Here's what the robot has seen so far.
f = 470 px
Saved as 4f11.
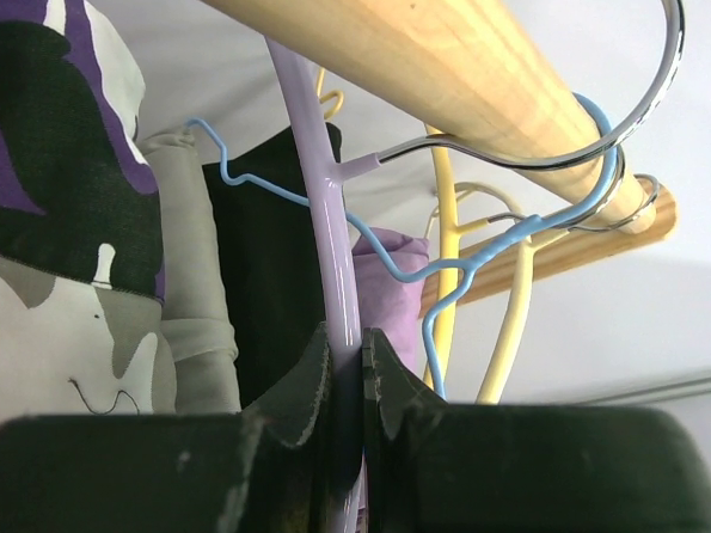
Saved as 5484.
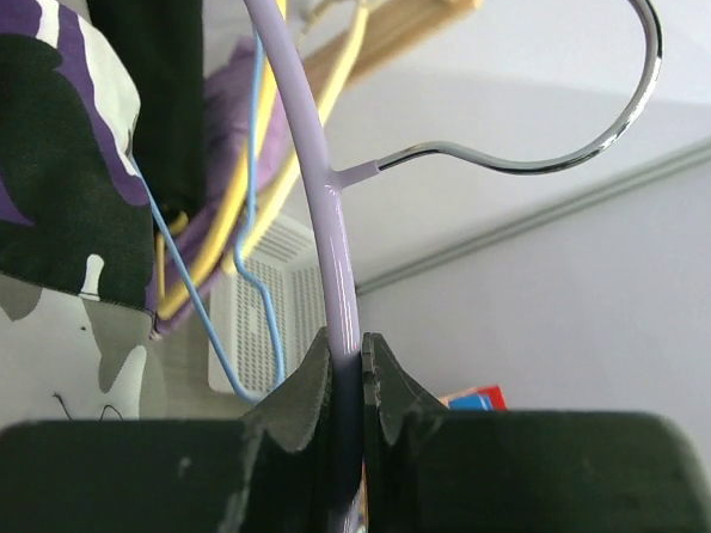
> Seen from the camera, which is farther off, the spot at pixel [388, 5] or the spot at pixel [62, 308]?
the spot at pixel [388, 5]
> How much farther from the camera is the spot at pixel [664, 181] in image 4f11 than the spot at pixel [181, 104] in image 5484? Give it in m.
0.173 metres
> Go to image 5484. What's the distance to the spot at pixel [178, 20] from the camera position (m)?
about 0.338 metres
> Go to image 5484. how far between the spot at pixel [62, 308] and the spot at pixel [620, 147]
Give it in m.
about 0.938 metres
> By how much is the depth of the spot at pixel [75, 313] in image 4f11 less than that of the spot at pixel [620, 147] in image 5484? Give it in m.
0.701 metres
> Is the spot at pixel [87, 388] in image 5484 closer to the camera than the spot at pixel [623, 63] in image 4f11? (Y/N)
Y
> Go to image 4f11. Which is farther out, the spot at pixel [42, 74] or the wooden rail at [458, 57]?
the spot at pixel [42, 74]
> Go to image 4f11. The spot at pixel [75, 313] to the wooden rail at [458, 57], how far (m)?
about 0.134 metres
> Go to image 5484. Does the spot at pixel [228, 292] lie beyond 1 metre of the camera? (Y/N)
N
